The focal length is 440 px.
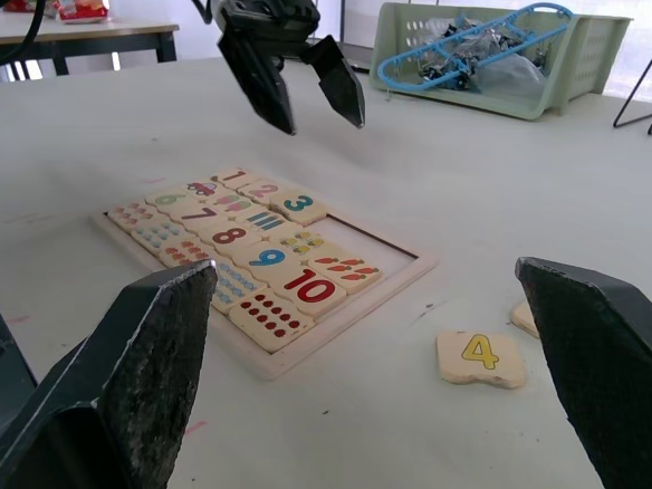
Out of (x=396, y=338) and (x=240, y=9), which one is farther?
(x=240, y=9)

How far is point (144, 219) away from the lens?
0.957 feet

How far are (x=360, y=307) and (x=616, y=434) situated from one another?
0.156 meters

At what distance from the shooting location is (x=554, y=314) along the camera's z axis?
0.289 ft

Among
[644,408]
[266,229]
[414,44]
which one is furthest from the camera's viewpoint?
[414,44]

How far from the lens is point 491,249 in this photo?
0.274 m

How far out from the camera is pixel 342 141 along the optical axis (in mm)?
441

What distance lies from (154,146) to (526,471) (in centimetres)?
40.1

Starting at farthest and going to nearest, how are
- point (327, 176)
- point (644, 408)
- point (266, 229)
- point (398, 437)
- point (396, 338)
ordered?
1. point (327, 176)
2. point (266, 229)
3. point (396, 338)
4. point (398, 437)
5. point (644, 408)

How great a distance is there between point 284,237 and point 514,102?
43.0 centimetres

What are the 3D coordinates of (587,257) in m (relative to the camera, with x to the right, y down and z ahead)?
(0.162, 0.008, 0.268)

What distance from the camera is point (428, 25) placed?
671mm

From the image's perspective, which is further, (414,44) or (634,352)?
(414,44)

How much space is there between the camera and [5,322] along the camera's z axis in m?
0.211

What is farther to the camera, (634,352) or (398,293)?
(398,293)

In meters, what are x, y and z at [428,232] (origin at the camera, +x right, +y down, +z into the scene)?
(0.068, -0.008, 0.290)

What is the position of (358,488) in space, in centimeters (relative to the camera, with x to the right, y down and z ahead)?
(1.1, 8.1, 14.4)

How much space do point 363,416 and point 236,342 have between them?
2.63 inches

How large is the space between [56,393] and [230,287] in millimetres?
173

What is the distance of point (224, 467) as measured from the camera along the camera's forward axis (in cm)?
14.9

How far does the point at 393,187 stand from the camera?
13.77 inches

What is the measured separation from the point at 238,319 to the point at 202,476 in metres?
0.075

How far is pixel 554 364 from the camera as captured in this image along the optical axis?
8.9 cm
